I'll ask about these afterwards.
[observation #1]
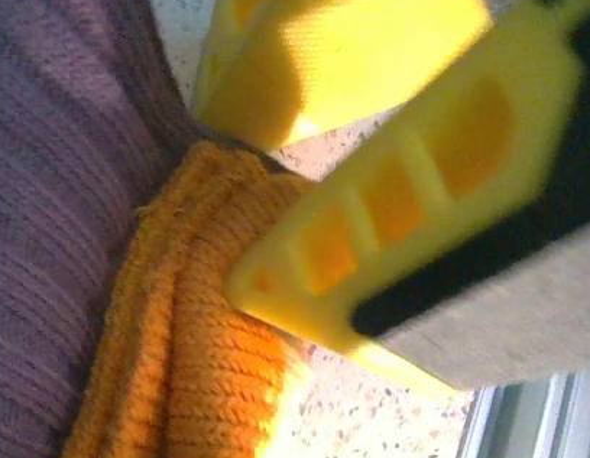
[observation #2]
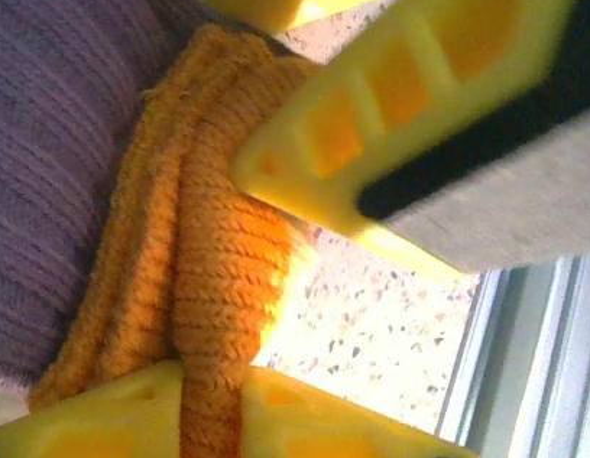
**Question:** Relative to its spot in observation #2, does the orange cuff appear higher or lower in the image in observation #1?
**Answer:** Lower

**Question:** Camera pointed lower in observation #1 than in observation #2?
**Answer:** No

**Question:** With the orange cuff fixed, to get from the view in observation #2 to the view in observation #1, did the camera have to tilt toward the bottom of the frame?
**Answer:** No

